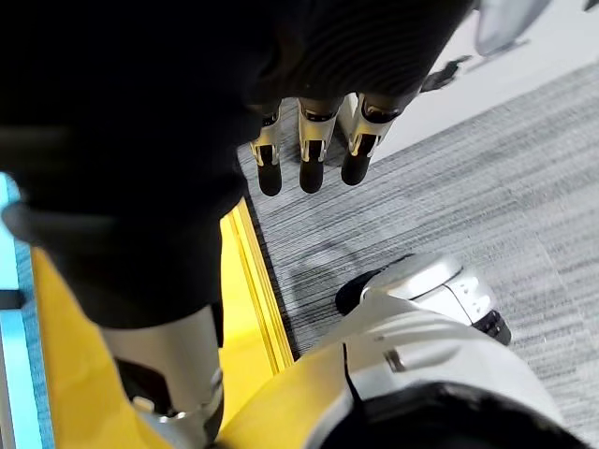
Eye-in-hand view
### camera to pixel (168, 421) distance pls
7.3 centimetres

### camera to pixel (68, 321) distance pls
42.1 centimetres

### camera to pixel (389, 358) distance pls
10.7 centimetres

### camera to pixel (506, 126) distance pls
48.7 centimetres

### camera to pixel (530, 351) distance pls
42.8 centimetres

### camera to pixel (575, 35) distance pls
36.3 centimetres

### What's the depth to pixel (553, 46)?
37.7 centimetres

